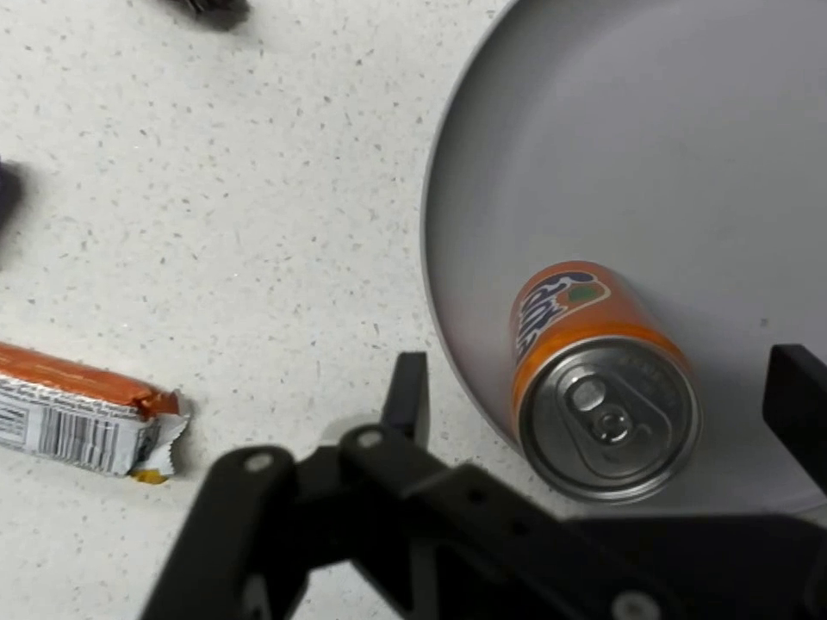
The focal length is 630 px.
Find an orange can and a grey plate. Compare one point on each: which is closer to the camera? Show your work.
Orange can: pixel (606, 403), depth ≈ 18.2 cm
Grey plate: pixel (755, 149), depth ≈ 26.3 cm
Comparison: 18.2 < 26.3
Closer: orange can
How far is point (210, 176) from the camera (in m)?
0.27
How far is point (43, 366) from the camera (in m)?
0.27
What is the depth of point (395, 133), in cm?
26.2
